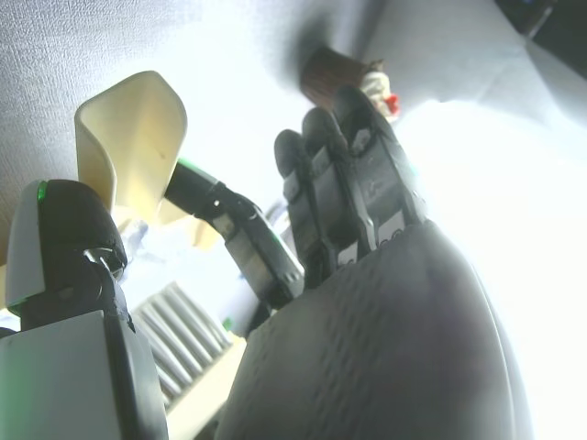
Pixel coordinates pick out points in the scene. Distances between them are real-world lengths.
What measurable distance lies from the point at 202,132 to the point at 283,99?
3.08 inches

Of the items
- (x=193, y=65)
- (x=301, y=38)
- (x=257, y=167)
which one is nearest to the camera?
(x=193, y=65)

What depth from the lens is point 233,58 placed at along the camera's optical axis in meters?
0.17

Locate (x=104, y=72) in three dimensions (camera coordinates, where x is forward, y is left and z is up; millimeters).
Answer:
(117, 82, 62)

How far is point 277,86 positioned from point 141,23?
11.0cm

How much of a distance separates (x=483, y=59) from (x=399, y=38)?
0.07 m

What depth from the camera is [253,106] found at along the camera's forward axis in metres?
0.21

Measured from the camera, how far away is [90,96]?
0.12 metres

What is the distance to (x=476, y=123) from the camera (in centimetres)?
26.2

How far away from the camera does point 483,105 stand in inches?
9.78

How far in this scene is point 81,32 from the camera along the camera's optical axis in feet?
0.33

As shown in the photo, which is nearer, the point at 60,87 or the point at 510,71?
the point at 60,87

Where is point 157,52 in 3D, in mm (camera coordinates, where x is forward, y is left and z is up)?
(129, 67, 77)

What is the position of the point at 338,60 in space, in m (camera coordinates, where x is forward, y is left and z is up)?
(0.219, -0.021, 0.124)

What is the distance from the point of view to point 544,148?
248 mm

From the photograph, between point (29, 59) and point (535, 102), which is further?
point (535, 102)

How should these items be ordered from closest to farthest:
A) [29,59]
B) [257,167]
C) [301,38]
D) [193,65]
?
[29,59] < [193,65] < [301,38] < [257,167]

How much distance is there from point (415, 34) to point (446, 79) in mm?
45

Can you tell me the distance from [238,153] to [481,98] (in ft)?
0.68

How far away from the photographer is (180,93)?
15.4 cm

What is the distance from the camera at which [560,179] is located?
0.26 meters

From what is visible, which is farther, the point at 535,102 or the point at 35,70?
the point at 535,102

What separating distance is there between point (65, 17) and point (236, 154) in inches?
5.52
